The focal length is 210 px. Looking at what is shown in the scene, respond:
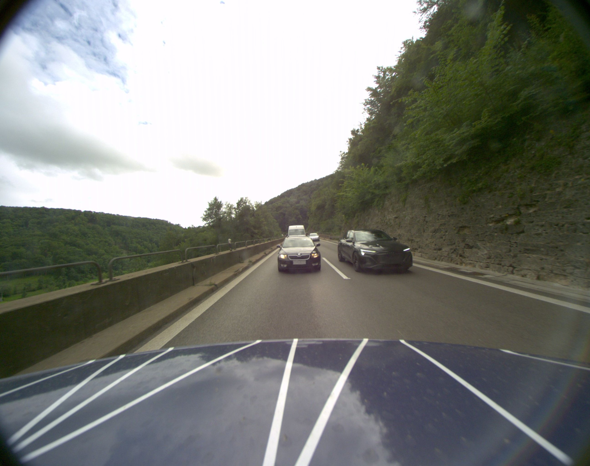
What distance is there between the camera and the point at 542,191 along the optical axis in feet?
18.8

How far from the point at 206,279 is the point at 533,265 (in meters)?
9.47

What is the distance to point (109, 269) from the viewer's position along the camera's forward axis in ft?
12.1

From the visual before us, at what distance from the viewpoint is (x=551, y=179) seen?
18.3 feet

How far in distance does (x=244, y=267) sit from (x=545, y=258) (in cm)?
1020

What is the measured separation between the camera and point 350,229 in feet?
86.1

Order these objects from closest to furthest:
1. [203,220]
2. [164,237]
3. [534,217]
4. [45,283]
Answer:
[45,283] → [534,217] → [164,237] → [203,220]

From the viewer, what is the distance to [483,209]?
24.5ft

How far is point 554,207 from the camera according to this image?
5.37 m

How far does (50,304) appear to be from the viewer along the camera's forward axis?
9.76 ft

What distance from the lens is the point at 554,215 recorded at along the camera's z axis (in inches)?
208

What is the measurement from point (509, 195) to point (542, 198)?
1.03 metres

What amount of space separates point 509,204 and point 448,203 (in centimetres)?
296

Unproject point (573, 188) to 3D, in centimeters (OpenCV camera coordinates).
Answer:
(675, -112, 503)

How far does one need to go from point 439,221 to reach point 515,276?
418cm

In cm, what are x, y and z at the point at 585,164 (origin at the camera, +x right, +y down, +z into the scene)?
(690, -168, 494)

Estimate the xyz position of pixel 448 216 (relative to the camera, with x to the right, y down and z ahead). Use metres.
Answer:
(6.72, -0.83, 9.13)

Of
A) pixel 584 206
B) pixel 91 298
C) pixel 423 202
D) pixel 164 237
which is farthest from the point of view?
pixel 164 237

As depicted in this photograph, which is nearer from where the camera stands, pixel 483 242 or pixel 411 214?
pixel 483 242

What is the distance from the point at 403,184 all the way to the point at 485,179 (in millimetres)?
5924

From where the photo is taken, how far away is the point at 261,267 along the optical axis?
34.4 ft

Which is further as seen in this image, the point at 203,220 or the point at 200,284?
the point at 203,220

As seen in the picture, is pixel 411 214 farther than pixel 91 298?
Yes
